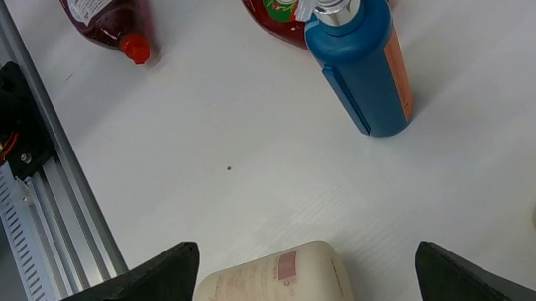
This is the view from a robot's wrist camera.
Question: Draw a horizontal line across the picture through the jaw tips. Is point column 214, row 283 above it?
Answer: No.

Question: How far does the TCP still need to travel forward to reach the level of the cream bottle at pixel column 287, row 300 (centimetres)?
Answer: Roughly 4.2 centimetres.

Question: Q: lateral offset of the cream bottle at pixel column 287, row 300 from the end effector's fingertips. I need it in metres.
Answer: My estimate is 0.014 metres to the left.

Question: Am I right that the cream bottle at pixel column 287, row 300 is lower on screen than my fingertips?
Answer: Yes.

